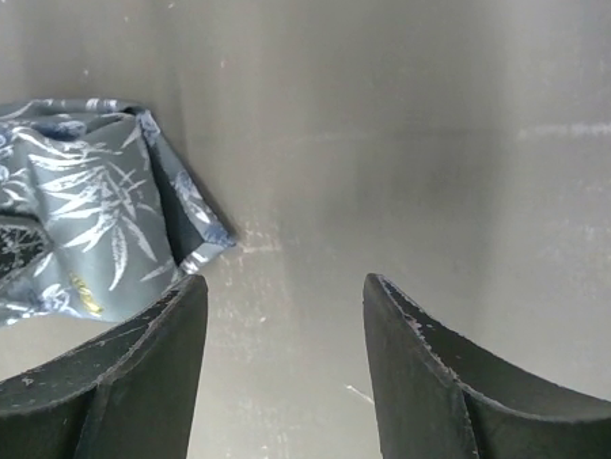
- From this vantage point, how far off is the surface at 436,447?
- 7.8 cm
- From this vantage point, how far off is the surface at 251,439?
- 21.3 cm
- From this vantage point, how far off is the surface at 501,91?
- 14.6 cm
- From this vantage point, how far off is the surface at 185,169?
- 18.9 cm
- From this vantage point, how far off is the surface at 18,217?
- 16.8 cm
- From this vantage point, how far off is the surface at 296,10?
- 16.0 cm
